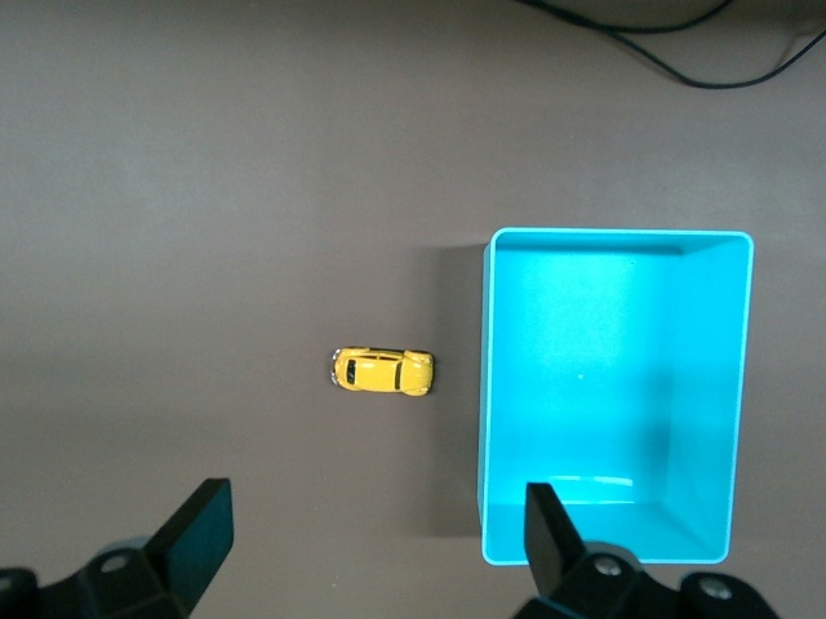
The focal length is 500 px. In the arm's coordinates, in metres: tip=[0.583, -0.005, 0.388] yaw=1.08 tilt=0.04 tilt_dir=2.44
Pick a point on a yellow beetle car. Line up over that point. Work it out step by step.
Yellow beetle car: at (381, 372)
Spot straight below the gripper: (399, 339)
Error right in the image ≈ -0.020 m
Error up in the image ≈ -0.030 m
Image right, in the arm's axes = (cos(yaw), sin(yaw)) = (cos(1.08), sin(1.08)) = (0.471, 0.882)
Image up, in the arm's axes = (-sin(yaw), cos(yaw)) = (-0.882, 0.471)
Move = error right × image right + error up × image up = -0.020 × (0.471, 0.882) + (-0.030) × (-0.882, 0.471) = (0.017, -0.032) m
New position = tip + move = (0.583, -0.005) + (0.017, -0.032) = (0.600, -0.037) m
Length of the move = √(0.017² + (-0.032)²) = 0.036 m
Lined up to begin with (within 0.02 m)? 0.036 ≥ 0.02, so no
